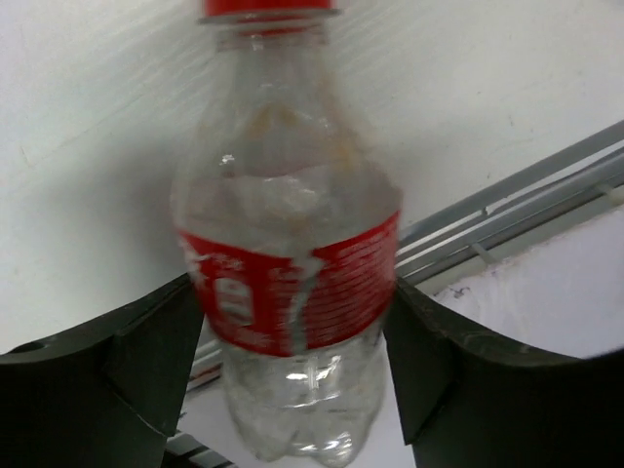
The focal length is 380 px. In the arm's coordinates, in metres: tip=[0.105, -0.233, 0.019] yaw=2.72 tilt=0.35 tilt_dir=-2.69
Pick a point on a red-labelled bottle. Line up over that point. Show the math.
Red-labelled bottle: at (287, 205)
Spot straight below the gripper: (290, 280)
Gap right in the image: about -0.005 m
Gap up in the image: about 0.051 m
Image right, in the arm's axes = (cos(yaw), sin(yaw)) = (cos(2.72), sin(2.72)) = (-0.912, 0.409)
Image up, in the arm's axes = (-sin(yaw), cos(yaw)) = (-0.409, -0.912)
Move = gap right * image right + gap up * image up = -0.005 * (-0.912, 0.409) + 0.051 * (-0.409, -0.912) = (-0.016, -0.049) m
Target = tip + move = (0.105, -0.233) + (-0.016, -0.049) = (0.089, -0.282) m
Distance to move = sqrt((-0.016)^2 + (-0.049)^2) = 0.052 m
Lined up to begin with (within 0.02 m)? 0.052 >= 0.02, so no
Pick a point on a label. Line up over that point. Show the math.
Label: at (274, 306)
Spot straight below the gripper: (290, 280)
Gap right in the image: about -0.012 m
Gap up in the image: about 0.026 m (measured parallel to the ground, though from here the point appears below the landing spot)
Image right, in the arm's axes = (cos(yaw), sin(yaw)) = (cos(2.72), sin(2.72)) = (-0.912, 0.409)
Image up, in the arm's axes = (-sin(yaw), cos(yaw)) = (-0.409, -0.912)
Move = gap right * image right + gap up * image up = -0.012 * (-0.912, 0.409) + 0.026 * (-0.409, -0.912) = (0.000, -0.029) m
Target = tip + move = (0.105, -0.233) + (0.000, -0.029) = (0.105, -0.262) m
Distance to move = sqrt(0.000^2 + (-0.029)^2) = 0.029 m
Lined up to begin with (within 0.02 m)? 0.029 >= 0.02, so no
